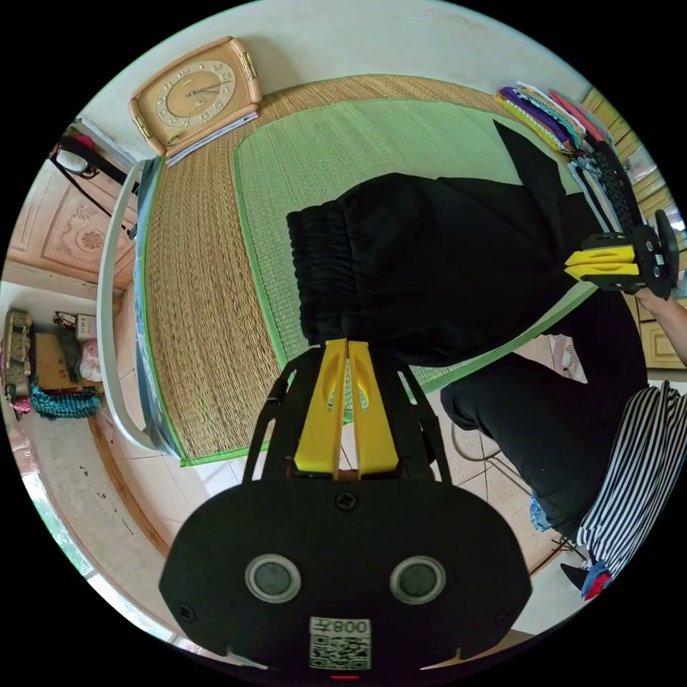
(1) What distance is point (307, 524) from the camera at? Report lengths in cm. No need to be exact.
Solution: 4 cm.
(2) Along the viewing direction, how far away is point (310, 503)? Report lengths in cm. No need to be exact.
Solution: 5 cm.
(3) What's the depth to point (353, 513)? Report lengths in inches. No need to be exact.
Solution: 2 in.
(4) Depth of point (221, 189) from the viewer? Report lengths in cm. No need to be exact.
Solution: 29 cm.
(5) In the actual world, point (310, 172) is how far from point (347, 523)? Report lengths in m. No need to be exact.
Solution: 0.47 m.
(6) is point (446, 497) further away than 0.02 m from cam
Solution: Yes.
